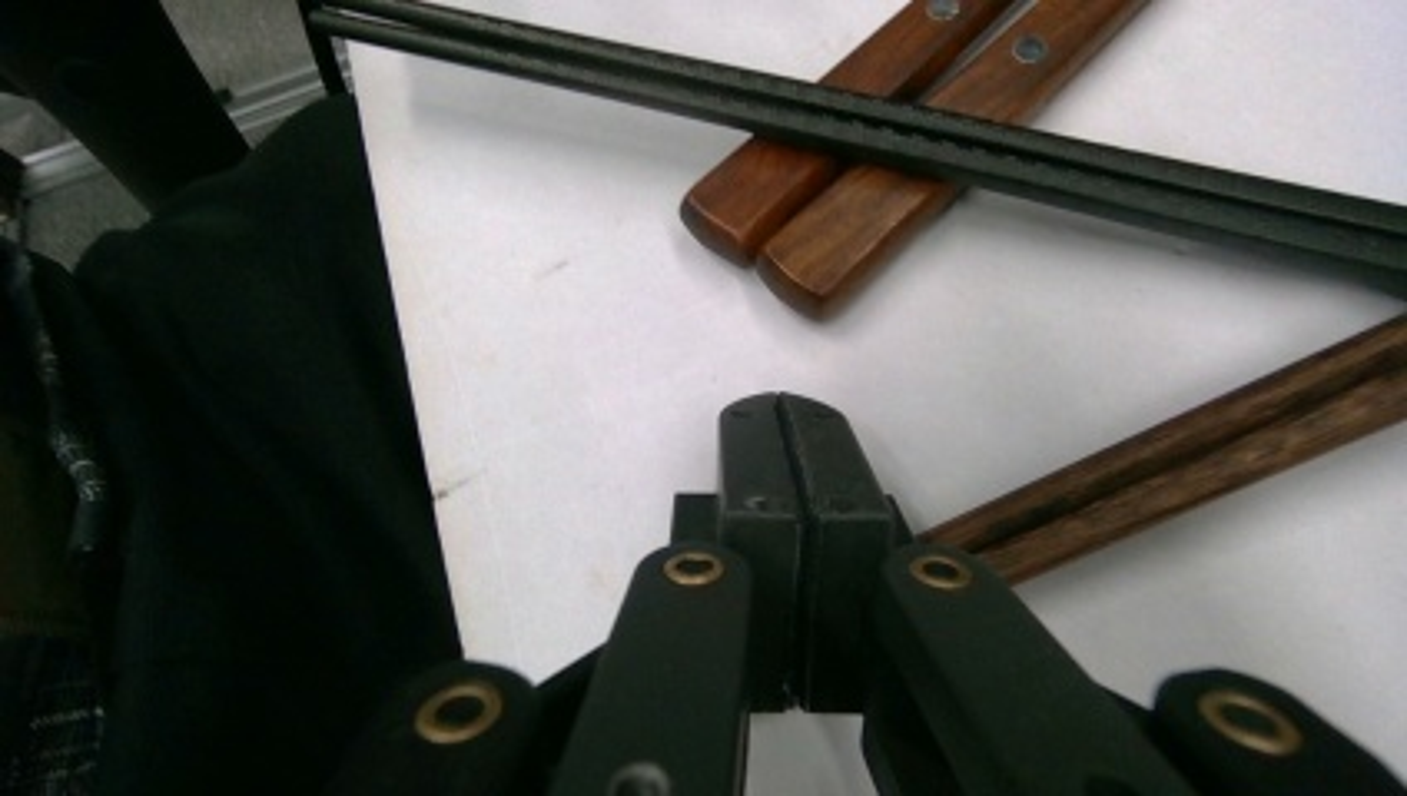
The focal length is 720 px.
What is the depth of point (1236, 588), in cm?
9.8
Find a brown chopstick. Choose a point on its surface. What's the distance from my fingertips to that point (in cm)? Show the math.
Where the fingertips would meet: at (760, 440), depth ≈ 11.2 cm
Brown chopstick: at (1332, 399), depth ≈ 10.0 cm
Ahead = object depth − fingertip depth = 10.0 − 11.2 = -1.2 cm
Right of the fingertips ≈ 7.9 cm
Down from the fingertips ≈ -0.6 cm
Distance = √(ahead² + right² + down²) = √((-1.2)² + 7.9² + (-0.6)²) = 8.0 cm
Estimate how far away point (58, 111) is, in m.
0.32
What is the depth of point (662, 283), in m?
0.13
